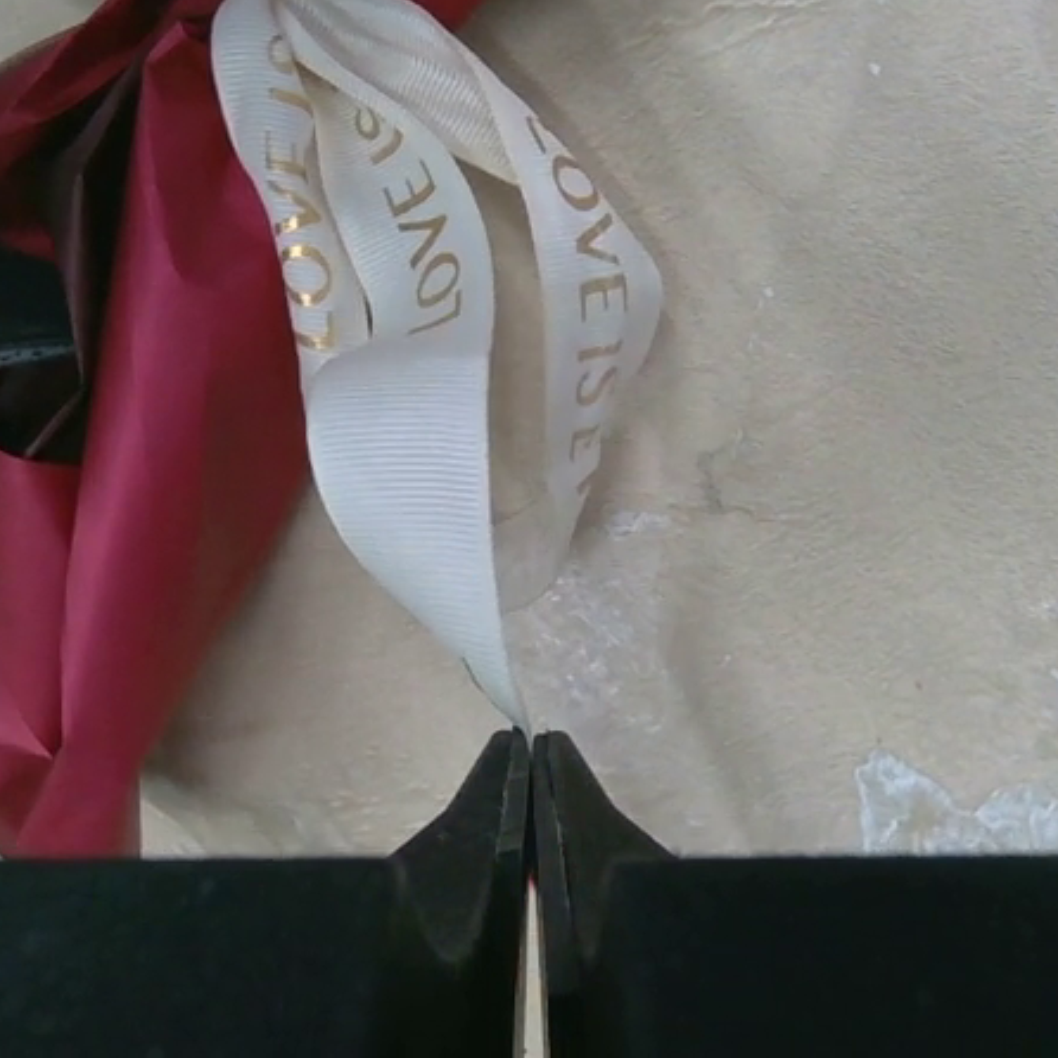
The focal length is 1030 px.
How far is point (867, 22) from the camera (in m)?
0.174
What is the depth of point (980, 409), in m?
0.180
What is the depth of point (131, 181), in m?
0.160
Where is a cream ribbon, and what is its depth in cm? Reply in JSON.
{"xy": [364, 103], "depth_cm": 16.1}
